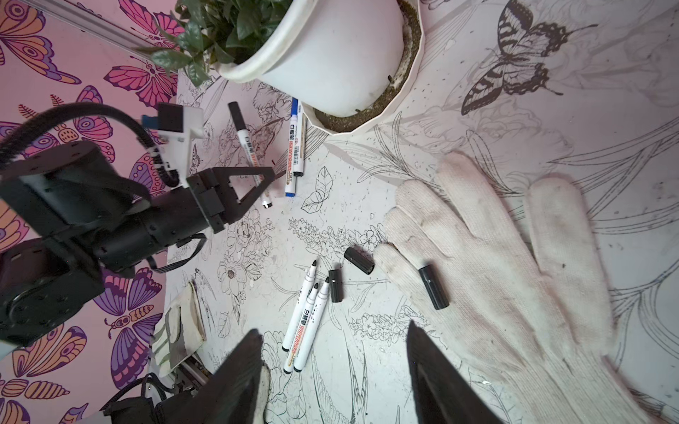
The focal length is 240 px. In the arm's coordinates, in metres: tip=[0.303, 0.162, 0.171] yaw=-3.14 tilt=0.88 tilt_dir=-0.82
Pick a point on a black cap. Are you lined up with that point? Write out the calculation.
Black cap: pixel (428, 274)
Going straight down, the gripper lands at: (436, 287)
Error right in the image ≈ -0.006 m
Error up in the image ≈ 0.010 m
Image right, in the arm's axes = (cos(yaw), sin(yaw)) = (cos(-3.14), sin(-3.14)) = (-1.000, -0.002)
Image up, in the arm's axes = (-sin(yaw), cos(yaw)) = (0.002, -1.000)
Move = error right · image right + error up · image up = -0.006 · (-1.000, -0.002) + 0.010 · (0.002, -1.000) = (0.006, -0.010) m
New position = tip + move = (0.303, 0.162) + (0.006, -0.010) = (0.309, 0.152) m
Distance to move = √(0.006² + (-0.010)²) = 0.012 m
Lined up (within 0.02 m)? 0.012 < 0.02, so yes
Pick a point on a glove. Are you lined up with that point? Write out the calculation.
Glove: pixel (527, 320)
Going straight down, the gripper lands at: (436, 287)
Error right in the image ≈ 0.059 m
Error up in the image ≈ -0.017 m
Image right, in the arm's axes = (cos(yaw), sin(yaw)) = (cos(-3.14), sin(-3.14)) = (-1.000, -0.002)
Image up, in the arm's axes = (-sin(yaw), cos(yaw)) = (0.002, -1.000)
Move = error right · image right + error up · image up = 0.059 · (-1.000, -0.002) + (-0.017) · (0.002, -1.000) = (-0.059, 0.017) m
New position = tip + move = (0.303, 0.162) + (-0.059, 0.017) = (0.244, 0.179) m
Distance to move = √((-0.059)² + 0.017²) = 0.061 m
Lined up (within 0.02 m)? 0.061 ≥ 0.02, so no
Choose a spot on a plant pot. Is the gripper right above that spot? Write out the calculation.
Plant pot: pixel (329, 58)
Going straight down, the gripper lands at: (436, 287)
Error right in the image ≈ -0.050 m
Error up in the image ≈ 0.175 m
Image right, in the arm's axes = (cos(yaw), sin(yaw)) = (cos(-3.14), sin(-3.14)) = (-1.000, -0.002)
Image up, in the arm's axes = (-sin(yaw), cos(yaw)) = (0.002, -1.000)
Move = error right · image right + error up · image up = -0.050 · (-1.000, -0.002) + 0.175 · (0.002, -1.000) = (0.050, -0.175) m
New position = tip + move = (0.303, 0.162) + (0.050, -0.175) = (0.353, -0.013) m
Distance to move = √(0.050² + (-0.175)²) = 0.182 m
Lined up (within 0.02 m)? 0.182 ≥ 0.02, so no
